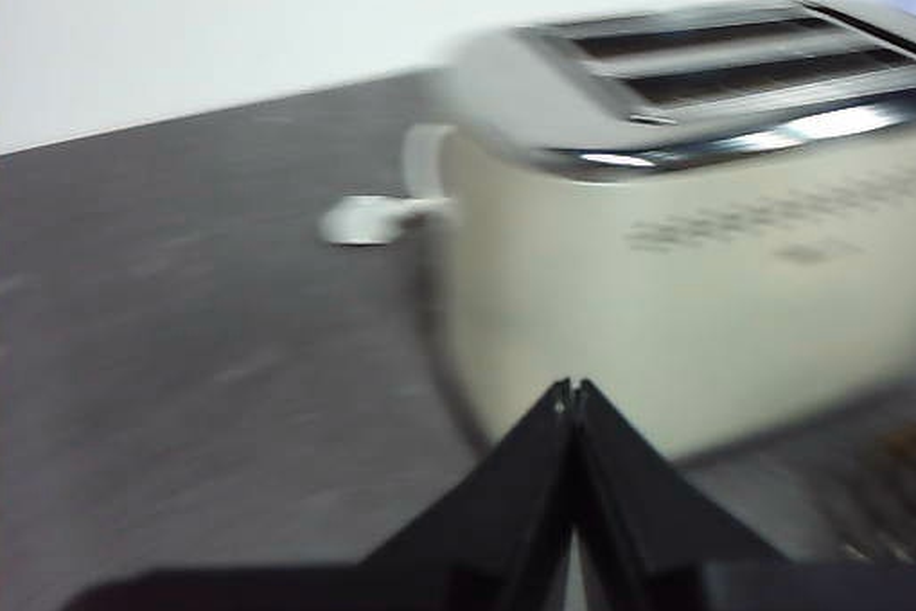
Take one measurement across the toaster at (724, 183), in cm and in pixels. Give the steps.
Physical span ≈ 20.9 cm
Edge pixels: (705, 6), (751, 431)
Span in the image = √((751 − 705)² + (431 − 6)²) = 427 px
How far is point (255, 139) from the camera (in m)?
0.68
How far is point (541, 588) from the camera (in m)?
0.10
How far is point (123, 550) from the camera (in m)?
0.35
